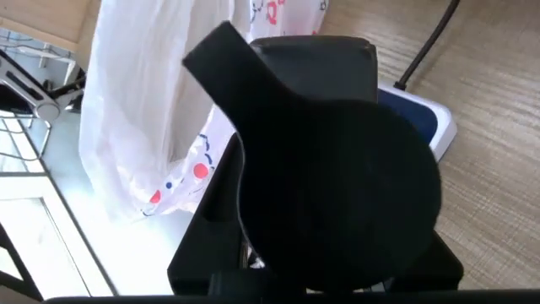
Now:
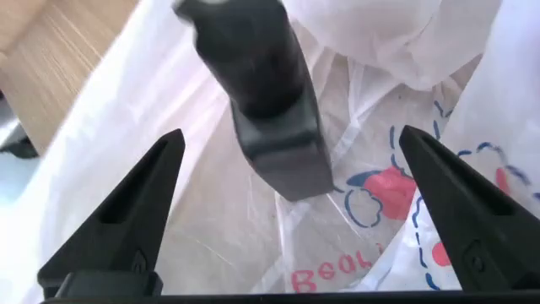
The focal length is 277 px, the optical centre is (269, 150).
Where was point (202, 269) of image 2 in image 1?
[195, 113]
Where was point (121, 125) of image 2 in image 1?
[128, 31]
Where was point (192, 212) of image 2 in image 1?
[187, 86]
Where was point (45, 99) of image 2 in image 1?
hidden
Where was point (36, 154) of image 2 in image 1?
hidden
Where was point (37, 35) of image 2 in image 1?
[92, 24]
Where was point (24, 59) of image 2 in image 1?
[88, 43]
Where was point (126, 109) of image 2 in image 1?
[128, 21]
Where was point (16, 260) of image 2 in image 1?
[101, 111]
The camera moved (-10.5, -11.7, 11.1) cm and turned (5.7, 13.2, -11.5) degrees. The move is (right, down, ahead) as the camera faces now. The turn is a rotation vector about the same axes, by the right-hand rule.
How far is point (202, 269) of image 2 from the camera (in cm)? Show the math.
In image 1: (195, 113)
Lens distortion: small
Corrected for the turn = (195, 113) rotated by (-5.7, -13.2, 11.5) degrees = (130, 117)
Disparity in y = 117 - 269 = -152 px
Pixels from centre = 117 - 150 = -33 px
Depth = (focal length * move down - pixels from centre * move ahead) / disparity = (277 * (-11.7) - (-33) * 11.1) / (-152) = (-3240.9 - (-366.3)) / (-152) = -2874.6 / (-152) = 18.9 cm
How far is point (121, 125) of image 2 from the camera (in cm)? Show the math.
In image 1: (128, 31)
Lens distortion: small
Corrected for the turn = (128, 31) rotated by (-5.7, -13.2, 11.5) degrees = (74, 13)
Disparity in y = 13 - 125 = -112 px
Pixels from centre = 13 - 150 = -137 px
Depth = (focal length * move down - pixels from centre * move ahead) / disparity = (277 * (-11.7) - (-137) * 11.1) / (-112) = (-3240.9 - (-1520.7)) / (-112) = -1720.2 / (-112) = 15.4 cm
